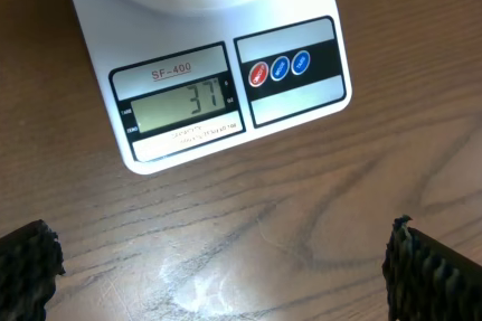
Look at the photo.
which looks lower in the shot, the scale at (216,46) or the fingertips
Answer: The fingertips
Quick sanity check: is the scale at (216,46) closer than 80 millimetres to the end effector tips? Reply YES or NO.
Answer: NO
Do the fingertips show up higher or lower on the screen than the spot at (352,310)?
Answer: Higher
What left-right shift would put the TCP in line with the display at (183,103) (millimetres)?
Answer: Left 23 millimetres
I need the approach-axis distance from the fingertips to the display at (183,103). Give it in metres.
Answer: 0.120 metres
